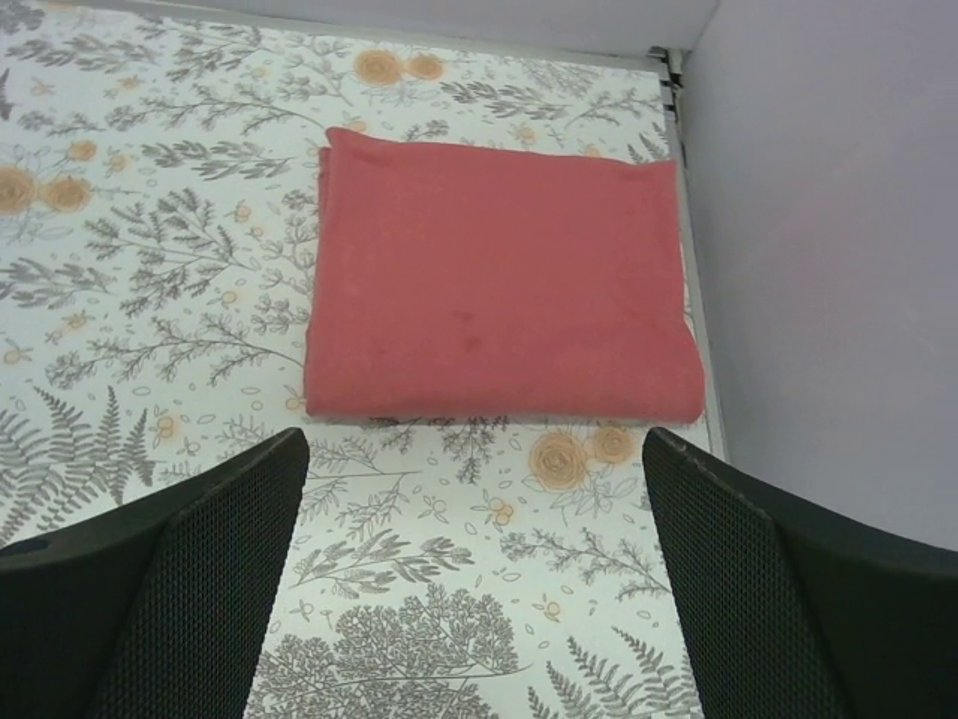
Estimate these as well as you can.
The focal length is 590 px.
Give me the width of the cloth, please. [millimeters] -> ~256mm
